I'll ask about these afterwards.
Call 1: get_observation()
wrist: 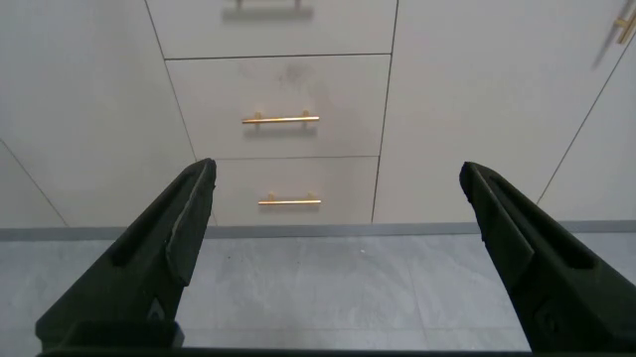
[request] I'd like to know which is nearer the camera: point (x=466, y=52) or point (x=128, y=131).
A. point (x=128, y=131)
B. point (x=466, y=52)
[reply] B.
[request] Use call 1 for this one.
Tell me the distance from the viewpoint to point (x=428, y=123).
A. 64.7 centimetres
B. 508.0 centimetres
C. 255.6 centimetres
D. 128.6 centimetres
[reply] A.
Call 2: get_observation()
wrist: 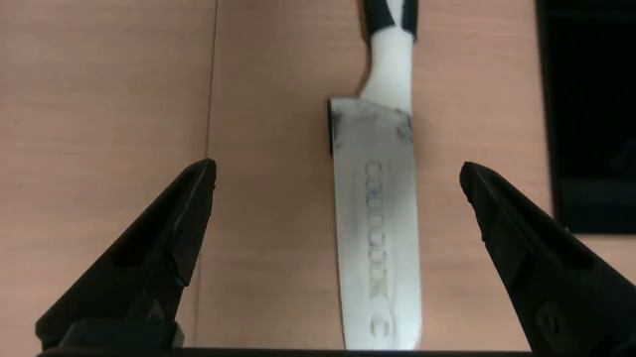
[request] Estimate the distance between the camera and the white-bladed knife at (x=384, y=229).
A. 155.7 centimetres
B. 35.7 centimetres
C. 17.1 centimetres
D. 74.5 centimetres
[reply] C.
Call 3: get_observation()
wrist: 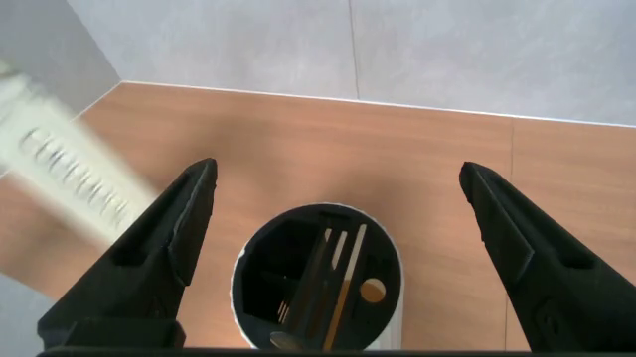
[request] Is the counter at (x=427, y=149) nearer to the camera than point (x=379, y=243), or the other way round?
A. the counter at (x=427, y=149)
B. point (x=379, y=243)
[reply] B.
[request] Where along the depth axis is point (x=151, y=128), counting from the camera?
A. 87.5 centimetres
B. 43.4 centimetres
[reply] A.
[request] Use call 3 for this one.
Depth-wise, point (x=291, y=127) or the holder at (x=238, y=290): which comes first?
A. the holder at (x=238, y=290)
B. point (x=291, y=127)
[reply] A.
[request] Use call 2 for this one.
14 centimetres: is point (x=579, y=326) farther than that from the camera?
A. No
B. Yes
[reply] A.
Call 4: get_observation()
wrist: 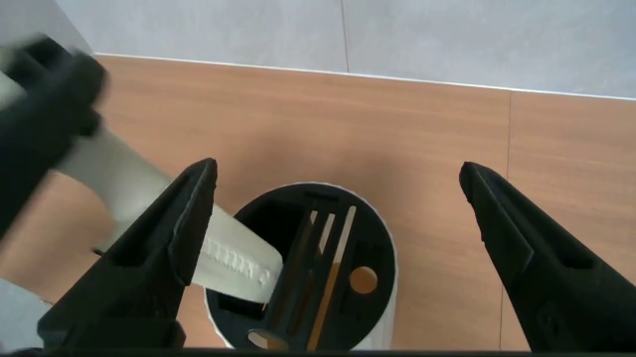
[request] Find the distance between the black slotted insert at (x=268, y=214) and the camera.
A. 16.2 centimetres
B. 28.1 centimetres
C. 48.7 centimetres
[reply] B.
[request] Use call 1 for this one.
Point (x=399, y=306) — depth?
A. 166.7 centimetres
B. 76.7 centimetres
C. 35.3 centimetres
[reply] B.
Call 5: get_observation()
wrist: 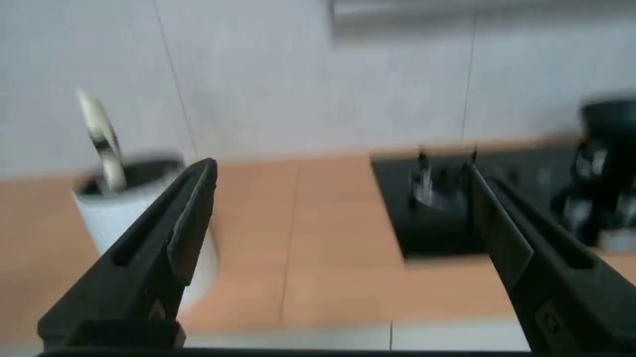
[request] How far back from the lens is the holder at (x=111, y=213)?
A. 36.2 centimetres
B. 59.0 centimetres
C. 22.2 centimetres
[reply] A.
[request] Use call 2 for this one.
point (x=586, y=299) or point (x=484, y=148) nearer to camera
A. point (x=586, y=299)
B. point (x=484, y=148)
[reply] A.
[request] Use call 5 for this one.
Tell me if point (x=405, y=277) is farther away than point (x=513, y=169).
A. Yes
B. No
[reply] B.
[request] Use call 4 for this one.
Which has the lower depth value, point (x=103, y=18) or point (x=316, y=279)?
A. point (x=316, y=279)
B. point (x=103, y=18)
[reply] A.
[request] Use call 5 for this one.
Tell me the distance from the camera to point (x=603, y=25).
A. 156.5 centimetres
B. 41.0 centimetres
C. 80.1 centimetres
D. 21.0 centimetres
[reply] C.
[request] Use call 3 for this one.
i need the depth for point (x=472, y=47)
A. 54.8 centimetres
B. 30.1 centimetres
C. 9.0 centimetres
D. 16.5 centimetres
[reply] A.
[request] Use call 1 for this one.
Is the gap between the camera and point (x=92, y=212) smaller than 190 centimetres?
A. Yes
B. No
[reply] A.
